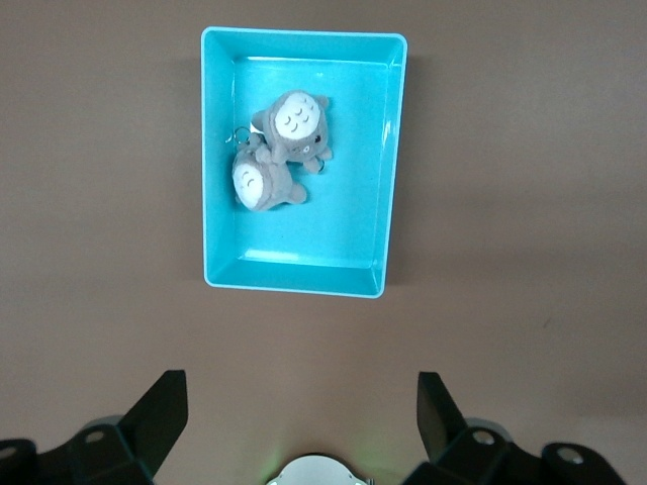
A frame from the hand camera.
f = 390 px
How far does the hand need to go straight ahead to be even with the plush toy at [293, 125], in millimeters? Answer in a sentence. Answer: Ignoring sideways offset, the plush toy at [293, 125] is ahead of the fingertips along the tool axis by 358 millimeters.
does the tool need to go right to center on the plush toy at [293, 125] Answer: No.
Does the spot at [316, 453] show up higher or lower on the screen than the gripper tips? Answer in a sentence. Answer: In the frame, the spot at [316, 453] appears lower than the gripper tips.
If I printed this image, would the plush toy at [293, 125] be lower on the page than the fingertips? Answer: No.
